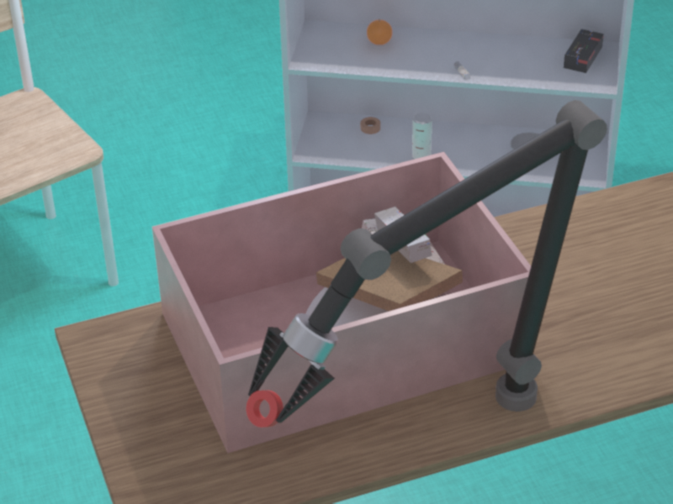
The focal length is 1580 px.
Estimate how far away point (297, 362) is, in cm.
273.3
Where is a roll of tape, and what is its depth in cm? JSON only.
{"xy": [255, 408], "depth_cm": 257.5}
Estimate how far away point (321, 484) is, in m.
2.747
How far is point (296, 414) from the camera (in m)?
2.813
